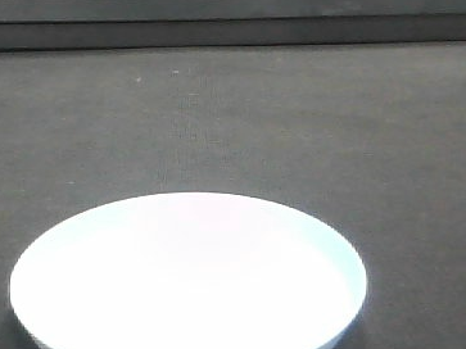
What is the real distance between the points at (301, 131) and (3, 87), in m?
0.410
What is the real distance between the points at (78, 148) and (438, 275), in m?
0.343
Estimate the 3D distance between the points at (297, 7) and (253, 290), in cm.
73.9
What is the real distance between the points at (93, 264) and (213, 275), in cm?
7.2
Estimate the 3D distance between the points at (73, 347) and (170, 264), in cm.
8.6
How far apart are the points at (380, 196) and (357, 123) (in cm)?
18.4
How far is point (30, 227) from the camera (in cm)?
42.7
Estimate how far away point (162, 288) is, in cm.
34.4
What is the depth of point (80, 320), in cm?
32.1
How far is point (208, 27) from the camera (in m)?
0.998
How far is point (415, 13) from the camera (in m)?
0.980
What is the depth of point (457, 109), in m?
0.676
